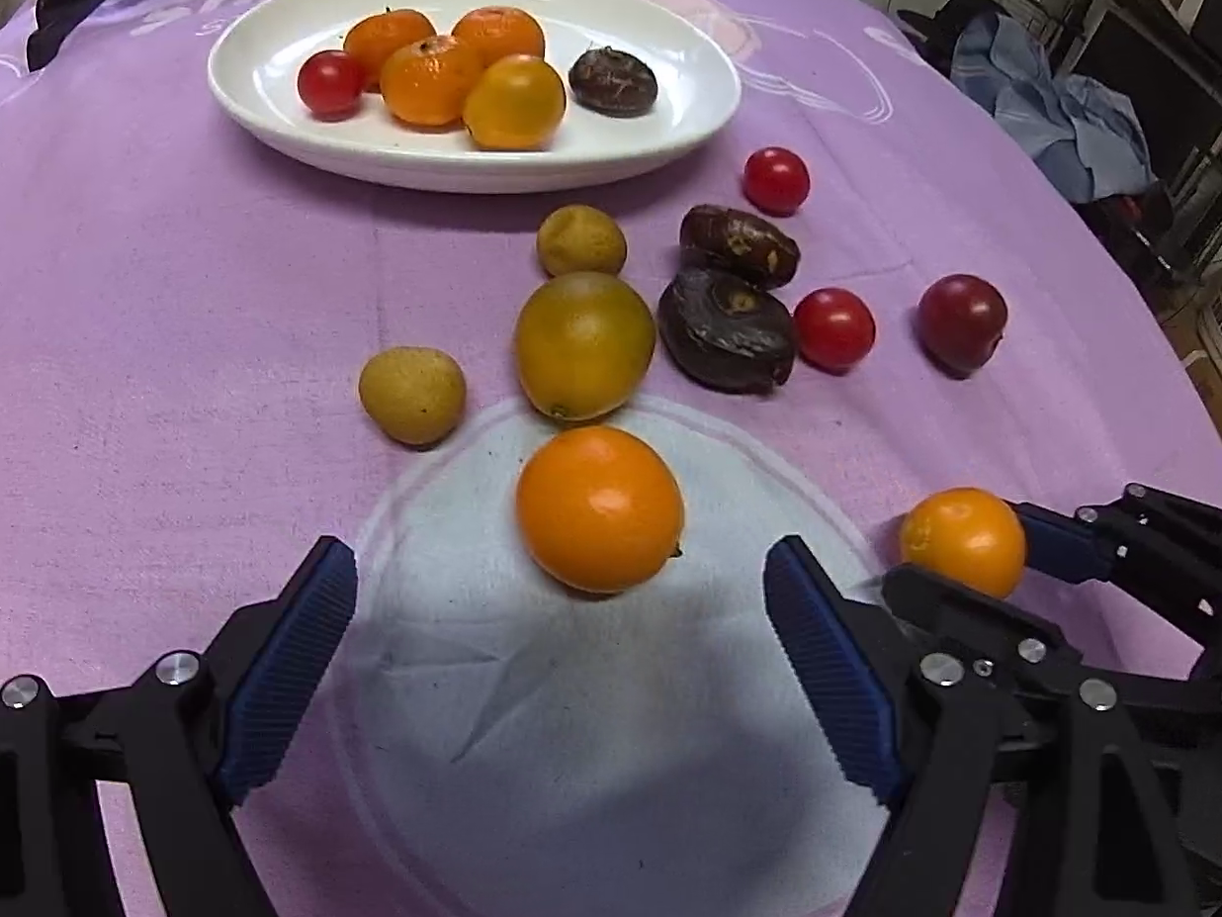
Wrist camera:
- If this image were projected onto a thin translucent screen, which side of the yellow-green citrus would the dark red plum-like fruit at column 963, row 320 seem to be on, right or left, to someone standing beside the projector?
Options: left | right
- right
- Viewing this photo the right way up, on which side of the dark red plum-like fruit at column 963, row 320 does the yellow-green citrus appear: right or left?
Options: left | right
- left
